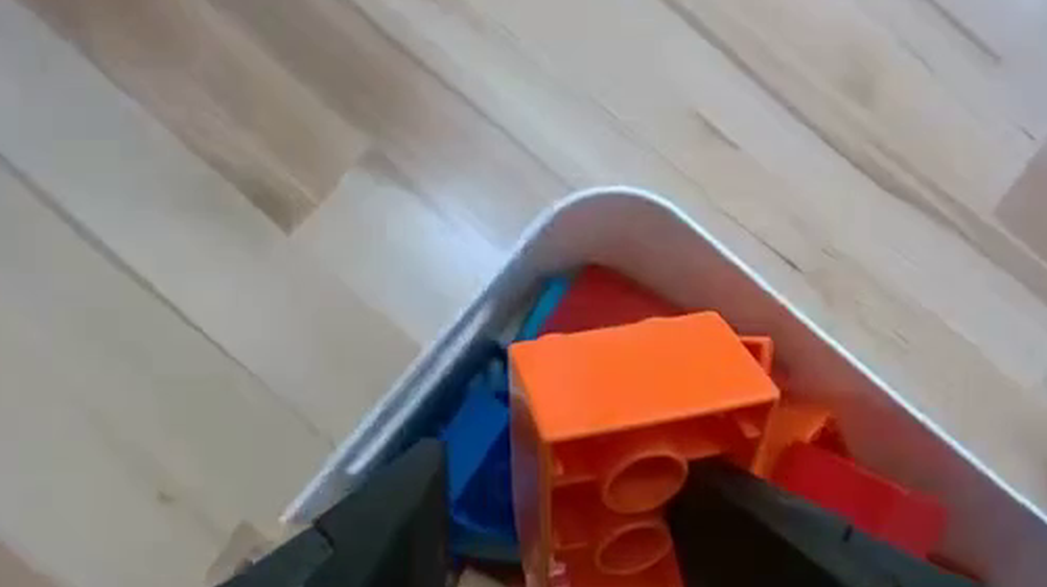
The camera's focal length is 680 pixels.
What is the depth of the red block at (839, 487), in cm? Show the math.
Actual size ~ 4.1 cm
Edges: (779, 459), (938, 534)
Apparent size = sqrt((938 - 779)**2 + (534 - 459)**2) = 176 px
Depth = focal length * actual size / apparent size = 680 * 4.1 / 176 = 15.8 cm
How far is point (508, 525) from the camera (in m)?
0.18
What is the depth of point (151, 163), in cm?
23.7
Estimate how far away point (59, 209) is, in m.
0.23
